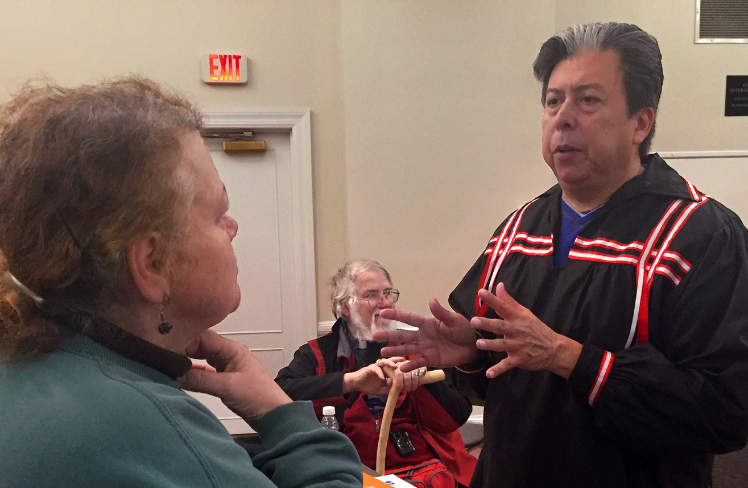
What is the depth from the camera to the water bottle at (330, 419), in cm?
204.7
